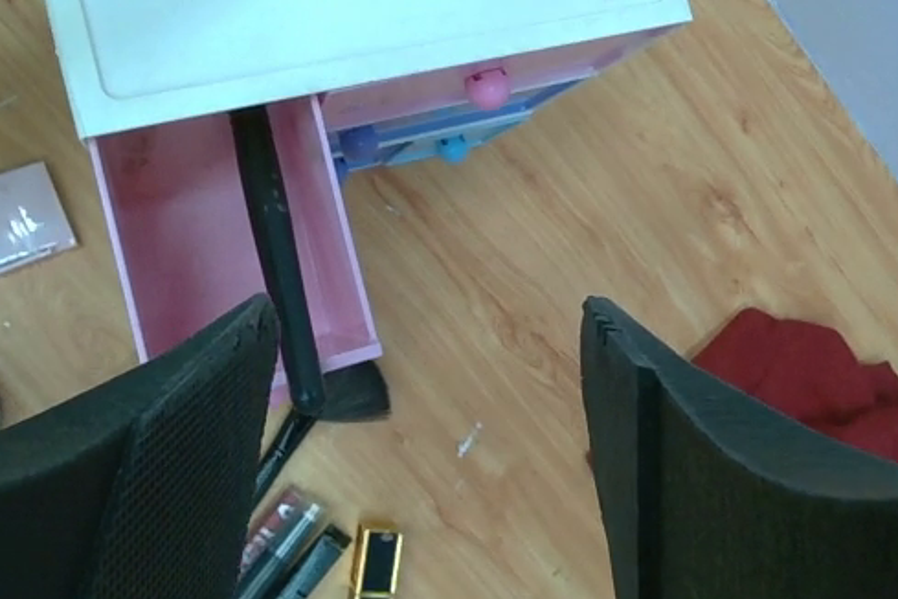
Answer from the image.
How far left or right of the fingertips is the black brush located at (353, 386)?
61 millimetres left
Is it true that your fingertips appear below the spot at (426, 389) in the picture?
No
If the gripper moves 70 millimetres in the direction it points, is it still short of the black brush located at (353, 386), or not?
Yes
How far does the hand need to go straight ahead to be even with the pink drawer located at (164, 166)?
About 134 millimetres
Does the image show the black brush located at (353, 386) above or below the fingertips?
Below
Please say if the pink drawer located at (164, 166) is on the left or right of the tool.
Left
